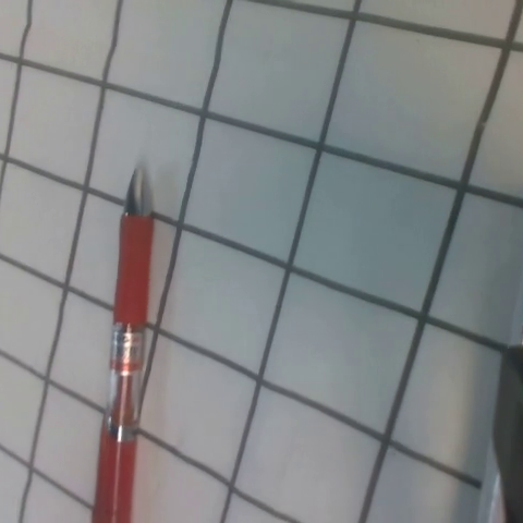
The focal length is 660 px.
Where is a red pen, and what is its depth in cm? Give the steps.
Location: (116, 451)
Edge pixels: (112, 345), (144, 348)
Span in pixels = √((144 − 112)² + (348 − 345)²) = 32 px
True span ≈ 1.2 cm
Depth = focal length × true span ÷ span in pixels = 660 × 1.2 ÷ 32 = 24.8 cm
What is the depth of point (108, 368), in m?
0.28
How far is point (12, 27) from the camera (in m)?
0.30
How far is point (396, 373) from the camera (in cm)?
21.3
